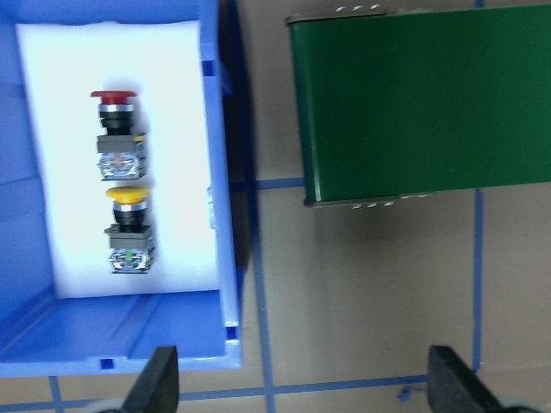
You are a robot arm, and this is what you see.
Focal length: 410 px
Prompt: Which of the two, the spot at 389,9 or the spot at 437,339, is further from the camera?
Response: the spot at 437,339

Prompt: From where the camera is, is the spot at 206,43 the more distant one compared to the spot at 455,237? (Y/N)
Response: N

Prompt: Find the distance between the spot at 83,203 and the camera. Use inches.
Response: 15.9 in

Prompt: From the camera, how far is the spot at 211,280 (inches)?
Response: 16.4 in

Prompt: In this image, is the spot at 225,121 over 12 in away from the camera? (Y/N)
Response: Y

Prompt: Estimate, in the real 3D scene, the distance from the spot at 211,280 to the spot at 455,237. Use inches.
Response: 10.2 in

